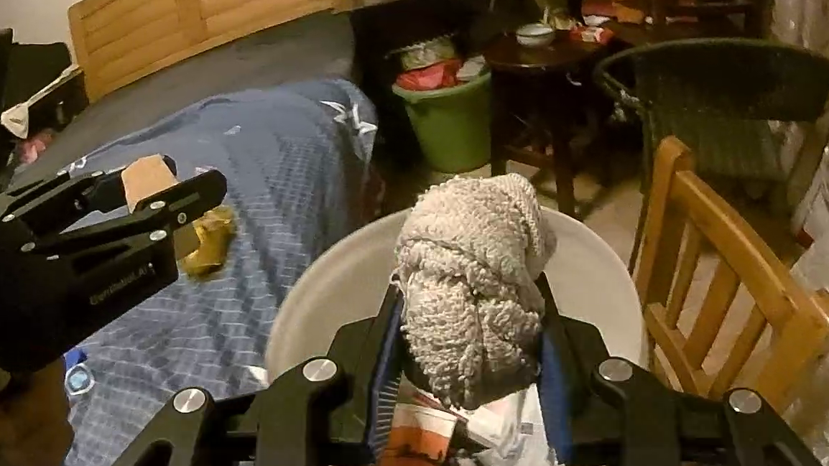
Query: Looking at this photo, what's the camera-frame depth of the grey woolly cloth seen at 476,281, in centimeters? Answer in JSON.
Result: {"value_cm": 10.1}
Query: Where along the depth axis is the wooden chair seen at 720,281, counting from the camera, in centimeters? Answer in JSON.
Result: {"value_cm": 33.8}
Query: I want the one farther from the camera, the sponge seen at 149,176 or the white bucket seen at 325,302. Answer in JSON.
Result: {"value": "white bucket"}
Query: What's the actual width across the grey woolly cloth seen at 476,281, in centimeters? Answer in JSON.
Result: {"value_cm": 3.2}
